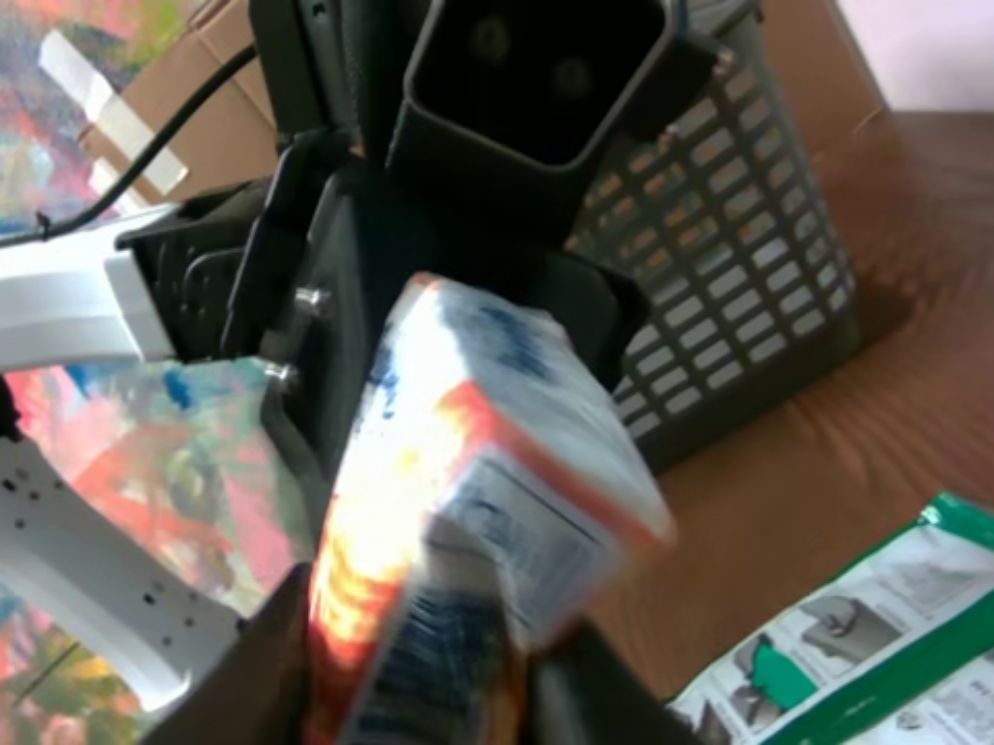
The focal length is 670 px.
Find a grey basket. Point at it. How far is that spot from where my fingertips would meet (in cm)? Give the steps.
Where the fingertips would meet: pixel (404, 616), depth ~ 9.5 cm
Grey basket: pixel (705, 218), depth ~ 46.2 cm
Forward = object depth - fingertip depth = 46.2 - 9.5 = 36.7 cm
Right of the fingertips ~ 20.7 cm
Down from the fingertips ~ -13.9 cm
Total distance = sqrt(forward**2 + right**2 + down**2) = sqrt(36.7**2 + 20.7**2 + (-13.9)**2) = 44.4 cm
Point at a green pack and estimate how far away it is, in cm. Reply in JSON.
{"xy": [920, 654], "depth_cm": 30.8}
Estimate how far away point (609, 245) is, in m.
0.468
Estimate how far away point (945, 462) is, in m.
0.397
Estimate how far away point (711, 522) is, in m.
0.483
